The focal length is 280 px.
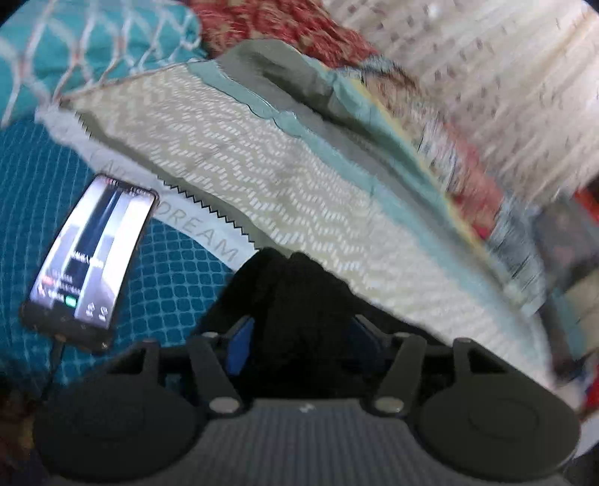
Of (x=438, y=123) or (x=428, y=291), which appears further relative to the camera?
(x=438, y=123)

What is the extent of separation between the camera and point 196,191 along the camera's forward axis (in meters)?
0.259

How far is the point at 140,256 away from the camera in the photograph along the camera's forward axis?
7.55 inches

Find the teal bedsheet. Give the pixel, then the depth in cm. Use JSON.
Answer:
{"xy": [165, 269], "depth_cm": 19.7}

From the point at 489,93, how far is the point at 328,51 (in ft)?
2.913

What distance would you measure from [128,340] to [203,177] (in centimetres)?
19.2

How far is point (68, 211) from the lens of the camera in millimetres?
164

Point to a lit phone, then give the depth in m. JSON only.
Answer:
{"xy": [88, 258], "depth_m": 0.161}

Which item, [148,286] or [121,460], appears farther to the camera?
[148,286]

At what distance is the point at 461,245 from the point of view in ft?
2.266

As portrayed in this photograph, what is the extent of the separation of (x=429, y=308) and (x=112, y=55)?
0.630 meters

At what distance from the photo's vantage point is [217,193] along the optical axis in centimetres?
28.0

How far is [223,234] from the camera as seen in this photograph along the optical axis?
0.818 ft

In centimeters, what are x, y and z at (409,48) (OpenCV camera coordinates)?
(46.8, -95.0, 94.0)

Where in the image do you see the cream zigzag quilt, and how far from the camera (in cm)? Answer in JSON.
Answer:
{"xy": [270, 180], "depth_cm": 35.4}

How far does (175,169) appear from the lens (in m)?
0.266

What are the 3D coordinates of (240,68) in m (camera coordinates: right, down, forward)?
(-0.146, -0.417, 0.504)

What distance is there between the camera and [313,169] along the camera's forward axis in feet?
1.408

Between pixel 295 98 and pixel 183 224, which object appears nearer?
pixel 183 224

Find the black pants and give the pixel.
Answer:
[296, 295]

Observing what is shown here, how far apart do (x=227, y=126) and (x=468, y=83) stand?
1255 mm
